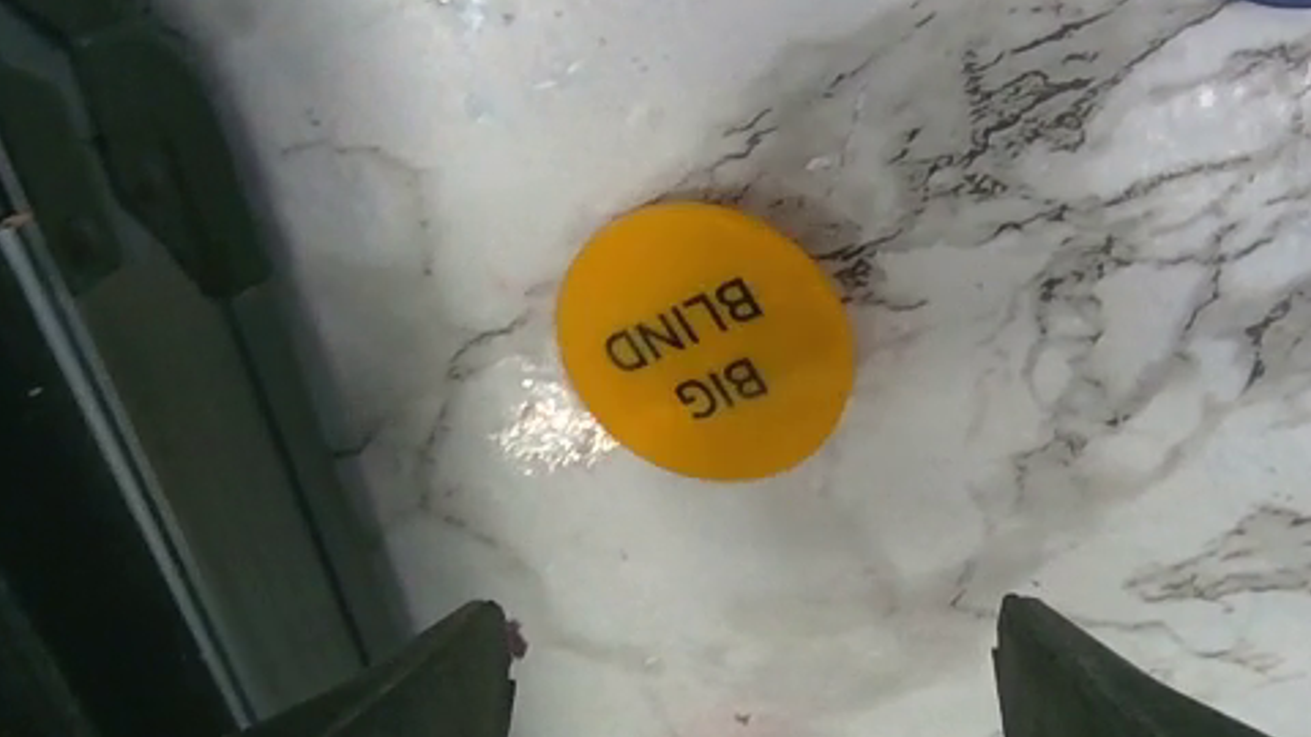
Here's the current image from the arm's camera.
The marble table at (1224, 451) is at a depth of 7 inches.
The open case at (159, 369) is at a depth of 6 inches.
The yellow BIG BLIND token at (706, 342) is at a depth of 7 inches.
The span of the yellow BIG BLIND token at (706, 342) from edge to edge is 2 inches.
